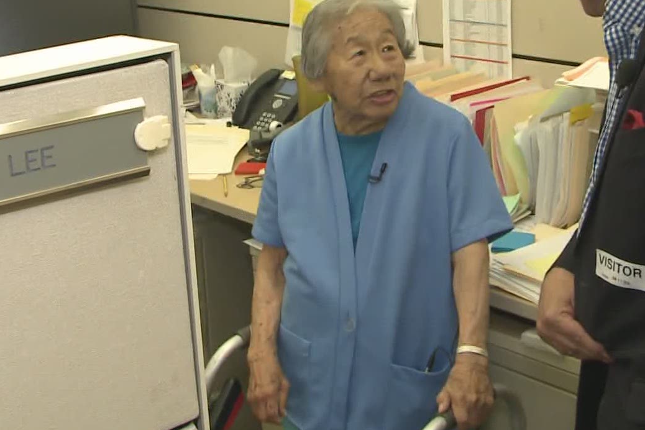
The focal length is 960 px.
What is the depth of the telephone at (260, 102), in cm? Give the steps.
Edge pixels: (235, 105), (298, 105)
Physical size parallel to the image plane ≈ 17.7 cm
Apparent size = 298 − 235 = 63 px
Depth = focal length × physical size / apparent size = 960 × 17.7 / 63 = 269.7 cm
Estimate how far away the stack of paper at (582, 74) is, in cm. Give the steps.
Edge pixels: (556, 80), (609, 87)
Physical size parallel to the image plane ≈ 10.3 cm
Apparent size = √((609 − 556)² + (87 − 80)²) = 53 px
Depth = focal length × physical size / apparent size = 960 × 10.3 / 53 = 186.6 cm
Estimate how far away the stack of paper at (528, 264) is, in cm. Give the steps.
Edge pixels: (574, 225), (533, 304)
Physical size parallel to the image plane ≈ 15.9 cm
Apparent size = √((574 − 533)² + (304 − 225)²) = 89 px
Depth = focal length × physical size / apparent size = 960 × 15.9 / 89 = 171.5 cm
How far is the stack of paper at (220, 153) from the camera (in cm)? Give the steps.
Edge pixels: (185, 139), (248, 139)
Physical size parallel to the image plane ≈ 16.7 cm
Apparent size = 248 − 185 = 63 px
Depth = focal length × physical size / apparent size = 960 × 16.7 / 63 = 254.5 cm
